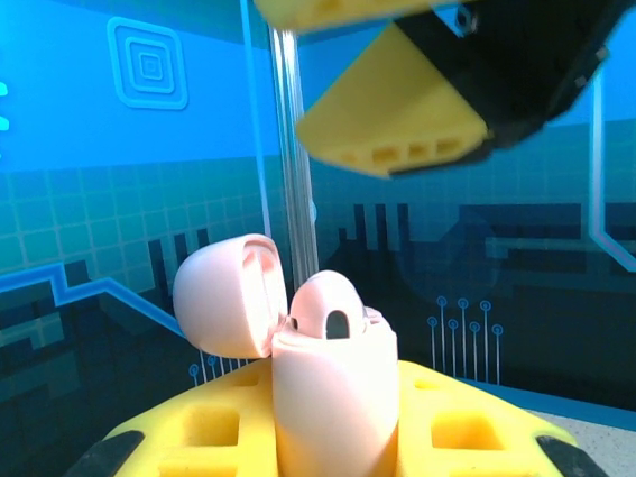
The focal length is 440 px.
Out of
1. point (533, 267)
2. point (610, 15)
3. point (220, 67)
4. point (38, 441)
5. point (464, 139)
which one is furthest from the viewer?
point (220, 67)

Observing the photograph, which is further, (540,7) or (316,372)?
(540,7)

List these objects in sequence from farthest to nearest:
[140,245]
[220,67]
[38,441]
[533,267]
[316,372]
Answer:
1. [220,67]
2. [533,267]
3. [140,245]
4. [38,441]
5. [316,372]

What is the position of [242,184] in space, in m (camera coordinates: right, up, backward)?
(-0.129, 0.093, -0.755)

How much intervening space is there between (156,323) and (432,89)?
56.9 cm

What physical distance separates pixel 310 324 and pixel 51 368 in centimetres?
55.3

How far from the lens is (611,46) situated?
0.54m

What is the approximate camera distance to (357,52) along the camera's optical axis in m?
0.74

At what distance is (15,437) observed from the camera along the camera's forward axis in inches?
18.91

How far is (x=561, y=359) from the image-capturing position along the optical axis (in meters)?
0.65

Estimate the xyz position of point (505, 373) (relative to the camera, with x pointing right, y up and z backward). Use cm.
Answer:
(30.7, -22.0, -70.6)

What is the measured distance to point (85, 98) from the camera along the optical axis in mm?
535

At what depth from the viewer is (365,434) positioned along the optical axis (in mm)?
62

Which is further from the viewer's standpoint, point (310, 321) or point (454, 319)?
point (454, 319)

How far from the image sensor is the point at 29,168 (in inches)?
19.20

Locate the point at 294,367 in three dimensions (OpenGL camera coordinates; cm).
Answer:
(-0.3, -1.8, -6.3)

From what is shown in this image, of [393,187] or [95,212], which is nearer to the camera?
[95,212]

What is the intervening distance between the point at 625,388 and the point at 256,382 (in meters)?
0.72

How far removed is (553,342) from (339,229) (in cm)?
40.5

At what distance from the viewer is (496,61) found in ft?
0.50

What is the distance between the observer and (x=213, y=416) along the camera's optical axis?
0.229 feet

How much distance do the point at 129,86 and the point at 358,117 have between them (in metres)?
0.53
